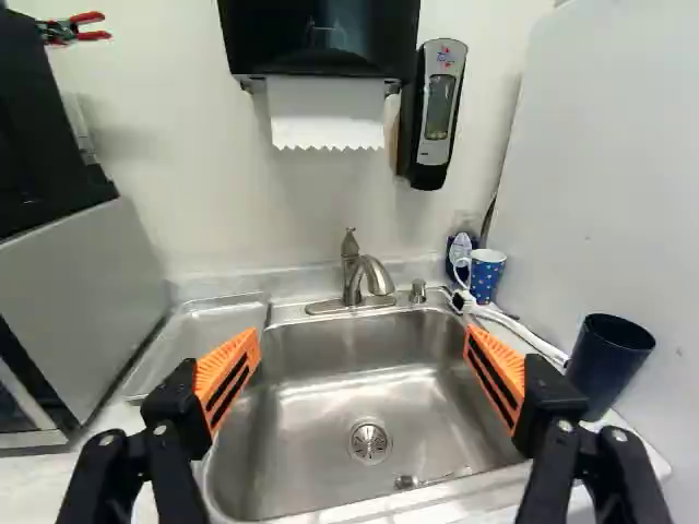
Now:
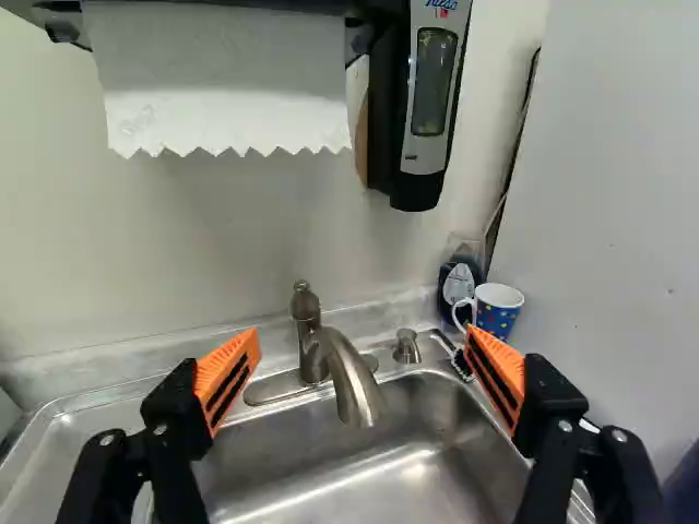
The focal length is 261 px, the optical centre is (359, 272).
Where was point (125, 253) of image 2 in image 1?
[243, 209]
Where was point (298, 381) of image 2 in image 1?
[340, 303]
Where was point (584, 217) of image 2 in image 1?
[542, 195]
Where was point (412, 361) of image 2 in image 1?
[421, 301]
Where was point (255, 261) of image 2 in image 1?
[317, 221]
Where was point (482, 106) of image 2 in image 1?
[481, 118]
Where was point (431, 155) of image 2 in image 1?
[438, 152]
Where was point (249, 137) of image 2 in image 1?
[333, 140]
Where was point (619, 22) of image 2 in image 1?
[565, 64]
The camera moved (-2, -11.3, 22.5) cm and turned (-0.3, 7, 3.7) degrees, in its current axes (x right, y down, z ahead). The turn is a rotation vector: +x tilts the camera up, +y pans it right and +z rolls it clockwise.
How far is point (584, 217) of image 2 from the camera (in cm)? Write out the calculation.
Match in image 1: (542, 195)
Lens distortion: small
With the camera's turn undone = (542, 195) rotated by (0.3, -7, -3.7) degrees = (493, 189)
Shift in x = 493 − 584 = -91 px
Pixels from centre = 493 − 359 = 134 px
Depth = (focal length × move right − pixels from centre × move ahead) / shift = (261 × (-2) − 134 × 22.5) / (-91) = (-522 − 3015) / (-91) = -3537 / (-91) = 38.9 cm
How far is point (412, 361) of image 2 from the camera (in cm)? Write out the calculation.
Match in image 1: (421, 301)
Lens distortion: small
With the camera's turn undone = (421, 301) rotated by (0.3, -7, -3.7) degrees = (390, 296)
Shift in y = 296 − 361 = -65 px
Pixels from centre = 296 − 272 = 24 px
Depth = (focal length × move down − pixels from centre × move ahead) / shift = (261 × (-11.3) − 24 × 22.5) / (-65) = (-2949.3 − 540) / (-65) = -3489.3 / (-65) = 53.7 cm
